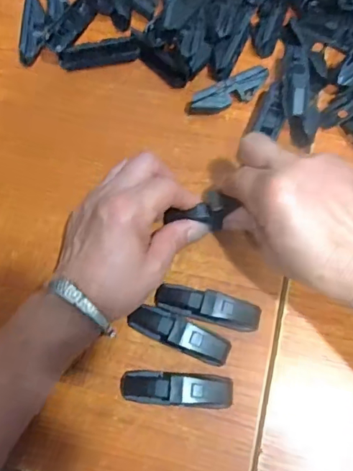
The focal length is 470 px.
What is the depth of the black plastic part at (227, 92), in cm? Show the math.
Edges: (187, 112), (268, 75)
True size ≈ 7.7 cm
Size in pixels = √((268 - 187)² + (112 - 75)²) = 89 px
Distance from the camera = focal length × true size / size in pixels = 470 × 7.7 / 89 = 40.7 cm
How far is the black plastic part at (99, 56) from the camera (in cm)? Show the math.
Edges: (59, 60), (139, 47)
True size ≈ 7.4 cm
Size in pixels = √((139 - 59)² + (60 - 47)²) = 81 px
Distance from the camera = focal length × true size / size in pixels = 470 × 7.4 / 81 = 42.9 cm
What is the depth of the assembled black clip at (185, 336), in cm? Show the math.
Edges: (131, 313), (228, 355)
True size ≈ 7.5 cm
Size in pixels = √((228 - 131)² + (355 - 313)²) = 106 px
Distance from the camera = focal length × true size / size in pixels = 470 × 7.5 / 106 = 33.3 cm
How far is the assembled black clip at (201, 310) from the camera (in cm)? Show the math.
Edges: (156, 291), (259, 320)
True size ≈ 7.8 cm
Size in pixels = √((259 - 156)² + (320 - 291)²) = 107 px
Distance from the camera = focal length × true size / size in pixels = 470 × 7.8 / 107 = 34.3 cm
